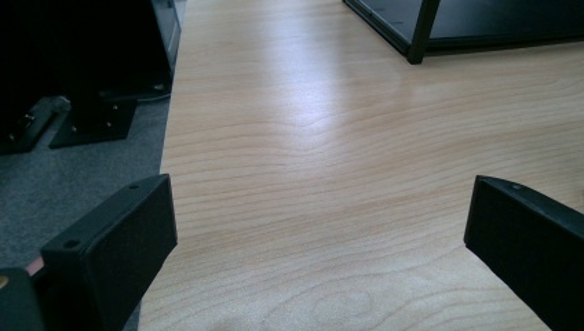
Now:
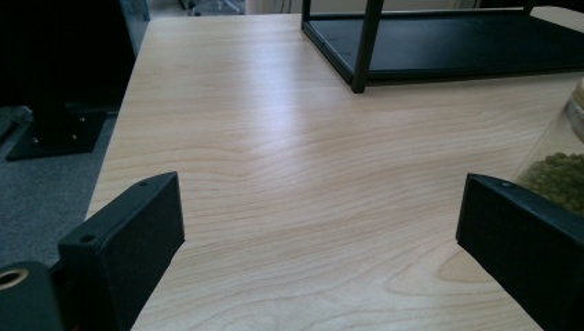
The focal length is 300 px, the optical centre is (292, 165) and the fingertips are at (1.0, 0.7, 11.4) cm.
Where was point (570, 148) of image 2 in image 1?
out of view
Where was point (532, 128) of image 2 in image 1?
out of view
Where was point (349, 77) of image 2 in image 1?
[404, 48]
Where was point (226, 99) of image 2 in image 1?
[277, 74]
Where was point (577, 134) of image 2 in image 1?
out of view
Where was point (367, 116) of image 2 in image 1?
[429, 87]
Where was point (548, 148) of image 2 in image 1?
out of view
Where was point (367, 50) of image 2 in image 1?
[428, 16]
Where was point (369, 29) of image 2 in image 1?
out of view
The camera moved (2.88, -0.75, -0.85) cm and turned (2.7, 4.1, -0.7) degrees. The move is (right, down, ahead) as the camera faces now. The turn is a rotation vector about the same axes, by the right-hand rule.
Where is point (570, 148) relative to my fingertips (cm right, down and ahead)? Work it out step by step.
Same point in image 1: out of view, so can't triangulate
Depth by eye ≈ 12.6 cm
Right of the camera = (x − centre x) × depth ÷ focal length = (570 − 292) × 12.6 ÷ 300 = 11.7 cm
Down from the camera = (y − centre y) × depth ÷ focal length = (148 − 165) × 12.6 ÷ 300 = -0.7 cm
Offset = (right, down, depth) − fingertips = (11.7, -0.7, 12.6) − (1.0, 0.7, 11.4) = (10.7, -1.4, 1.2) cm
If I closed now, would that point be between the fingertips? no
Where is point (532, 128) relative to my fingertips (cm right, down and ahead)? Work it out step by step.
Same point in image 1: out of view, so can't triangulate
Depth by eye ≈ 25.5 cm
Right of the camera ≈ 20.7 cm
Down from the camera ≈ -3.2 cm
Offset = (right, down, depth) − fingertips = (20.7, -3.2, 25.5) − (1.0, 0.7, 11.4) = (19.7, -3.9, 14.1) cm
If I closed now, would that point be between the fingertips? no
